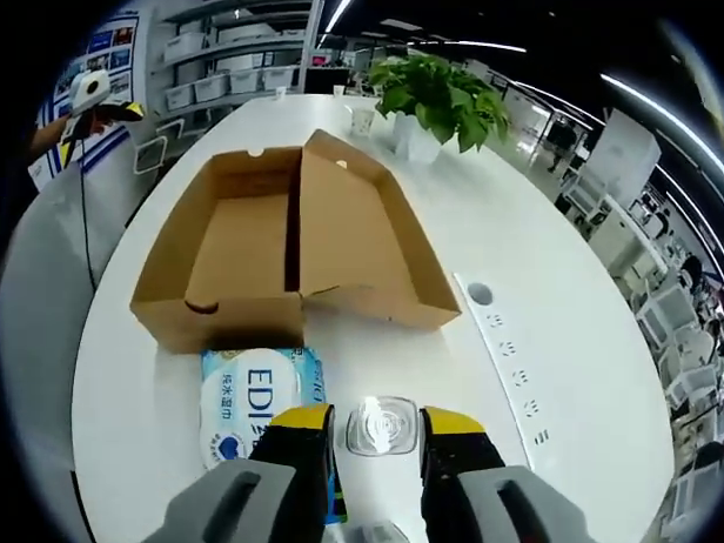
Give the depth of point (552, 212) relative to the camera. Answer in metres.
0.631

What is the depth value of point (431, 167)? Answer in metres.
0.598

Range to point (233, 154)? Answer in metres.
0.323

